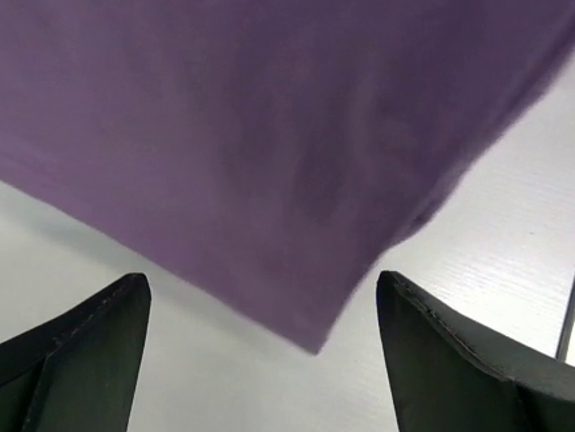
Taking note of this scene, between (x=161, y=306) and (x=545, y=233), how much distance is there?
27.3 cm

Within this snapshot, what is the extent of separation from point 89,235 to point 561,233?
13.39 inches

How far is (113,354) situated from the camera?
0.115 meters

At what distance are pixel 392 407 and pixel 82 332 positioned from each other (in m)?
0.270

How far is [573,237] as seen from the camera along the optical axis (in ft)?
1.204

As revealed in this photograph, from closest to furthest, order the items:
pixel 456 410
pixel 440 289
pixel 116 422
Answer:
1. pixel 456 410
2. pixel 116 422
3. pixel 440 289

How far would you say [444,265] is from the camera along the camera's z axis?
0.364 m

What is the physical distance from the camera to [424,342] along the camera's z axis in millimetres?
107

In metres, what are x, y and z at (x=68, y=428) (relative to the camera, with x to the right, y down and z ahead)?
(-0.039, 0.038, 0.089)

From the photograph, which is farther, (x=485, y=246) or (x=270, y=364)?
(x=485, y=246)

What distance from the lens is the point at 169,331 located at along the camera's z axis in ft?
1.156

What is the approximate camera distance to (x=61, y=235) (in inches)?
15.21

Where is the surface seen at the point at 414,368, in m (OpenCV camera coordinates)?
(0.028, 0.033, 0.115)

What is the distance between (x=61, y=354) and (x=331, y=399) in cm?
26.8

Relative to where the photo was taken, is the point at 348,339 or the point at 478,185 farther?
the point at 478,185

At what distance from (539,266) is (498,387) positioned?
319mm

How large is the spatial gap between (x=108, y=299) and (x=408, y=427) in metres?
0.075

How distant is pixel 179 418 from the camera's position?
329 millimetres

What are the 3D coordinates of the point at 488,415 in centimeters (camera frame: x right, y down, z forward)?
(3.0, 2.9, 7.8)

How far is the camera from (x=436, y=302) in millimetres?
118

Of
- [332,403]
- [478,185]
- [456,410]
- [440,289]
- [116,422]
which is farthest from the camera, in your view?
[478,185]

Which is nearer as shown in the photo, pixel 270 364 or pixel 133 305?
pixel 133 305

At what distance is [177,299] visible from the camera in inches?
14.24
